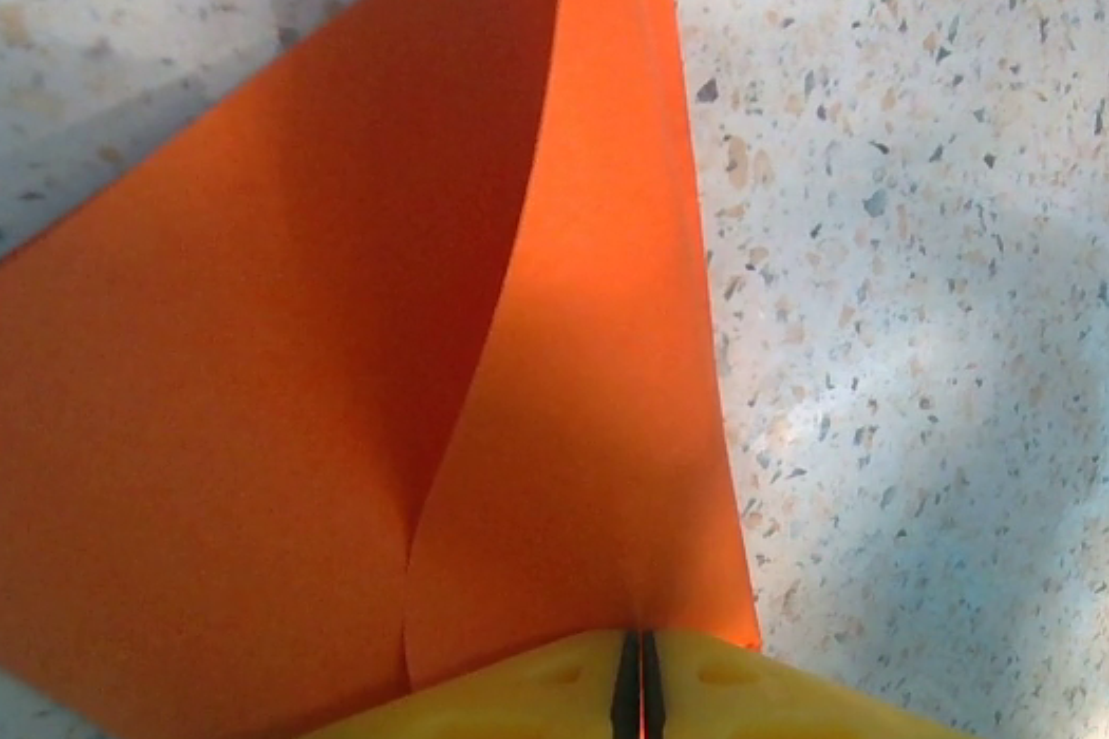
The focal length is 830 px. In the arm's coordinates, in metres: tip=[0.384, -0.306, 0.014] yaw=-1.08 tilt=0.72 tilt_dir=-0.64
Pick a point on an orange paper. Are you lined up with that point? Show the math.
Orange paper: pixel (339, 419)
Spot straight below the gripper: (630, 660)
Gap right in the picture ≈ -0.031 m
Gap up in the picture ≈ 0.033 m
Picture right, in the arm's axes = (cos(yaw), sin(yaw)) = (cos(-1.08), sin(-1.08)) = (0.471, -0.882)
Picture up, in the arm's axes = (-sin(yaw), cos(yaw)) = (0.882, 0.471)
Move = gap right × picture right + gap up × picture up = -0.031 × (0.471, -0.882) + 0.033 × (0.882, 0.471) = (0.015, 0.043) m
Goal = tip + move = (0.384, -0.306) + (0.015, 0.043) = (0.399, -0.263) m
Length of the move = √(0.015² + 0.043²) = 0.046 m
Lined up (within 0.02 m)? 0.046 ≥ 0.02, so no
